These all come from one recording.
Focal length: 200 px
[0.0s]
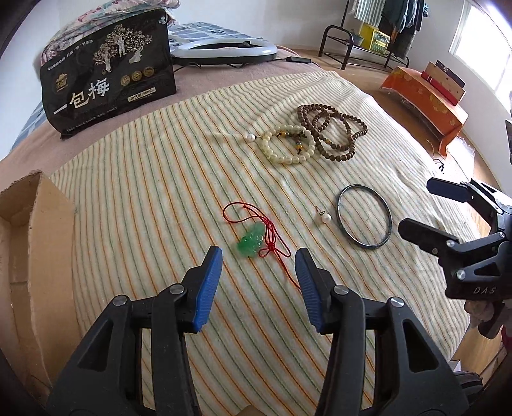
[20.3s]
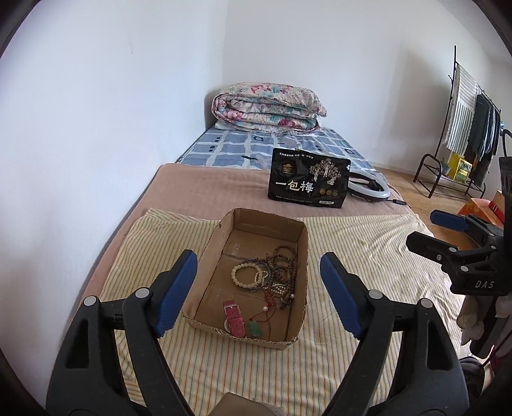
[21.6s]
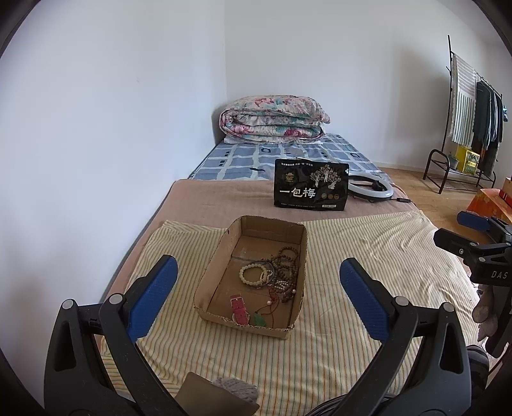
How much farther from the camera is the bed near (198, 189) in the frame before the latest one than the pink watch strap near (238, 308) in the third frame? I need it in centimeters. 31.5 cm
